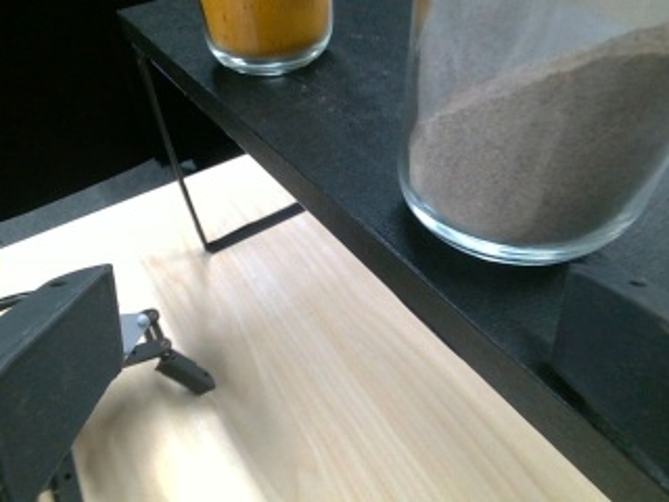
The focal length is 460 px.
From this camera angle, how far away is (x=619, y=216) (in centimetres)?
10.7

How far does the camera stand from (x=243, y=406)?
0.284m

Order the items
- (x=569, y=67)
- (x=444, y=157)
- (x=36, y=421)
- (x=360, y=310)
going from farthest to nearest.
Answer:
(x=360, y=310) → (x=444, y=157) → (x=569, y=67) → (x=36, y=421)

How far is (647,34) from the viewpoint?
0.078 meters

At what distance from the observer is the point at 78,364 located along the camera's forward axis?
0.074m

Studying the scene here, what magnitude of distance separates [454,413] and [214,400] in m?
0.150

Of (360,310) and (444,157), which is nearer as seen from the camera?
(444,157)

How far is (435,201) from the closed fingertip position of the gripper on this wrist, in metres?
0.034

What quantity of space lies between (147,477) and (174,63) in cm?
22.6

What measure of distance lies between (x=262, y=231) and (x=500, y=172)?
315 mm

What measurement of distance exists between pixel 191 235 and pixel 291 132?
10.44 inches

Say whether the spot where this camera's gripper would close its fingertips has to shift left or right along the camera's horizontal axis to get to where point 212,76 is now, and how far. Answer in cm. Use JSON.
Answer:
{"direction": "left", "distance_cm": 5.1}

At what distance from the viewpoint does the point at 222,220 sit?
1.341ft

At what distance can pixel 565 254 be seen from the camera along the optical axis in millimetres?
111

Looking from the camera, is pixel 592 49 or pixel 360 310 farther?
pixel 360 310

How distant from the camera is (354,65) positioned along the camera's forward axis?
0.194m

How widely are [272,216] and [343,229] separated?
284 millimetres

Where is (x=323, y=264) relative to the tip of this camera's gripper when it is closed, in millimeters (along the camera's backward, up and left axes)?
(-257, -2, 9)

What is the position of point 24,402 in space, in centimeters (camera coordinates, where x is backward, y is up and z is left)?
(-6.0, -2.1, 4.4)

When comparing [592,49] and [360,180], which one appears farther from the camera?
[360,180]

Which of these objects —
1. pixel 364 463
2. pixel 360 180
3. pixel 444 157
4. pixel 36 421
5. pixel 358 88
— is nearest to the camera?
pixel 36 421

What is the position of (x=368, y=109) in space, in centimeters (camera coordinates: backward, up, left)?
(-16.8, 5.2, -1.2)

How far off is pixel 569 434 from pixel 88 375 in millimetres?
87

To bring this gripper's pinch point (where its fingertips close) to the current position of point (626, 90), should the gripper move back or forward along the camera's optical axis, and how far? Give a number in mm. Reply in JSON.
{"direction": "back", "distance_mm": 29}

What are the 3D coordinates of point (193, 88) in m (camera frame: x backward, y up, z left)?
(-0.196, 0.072, 0.063)

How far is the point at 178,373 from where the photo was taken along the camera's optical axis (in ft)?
0.891

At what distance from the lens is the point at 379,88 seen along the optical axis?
0.179 meters
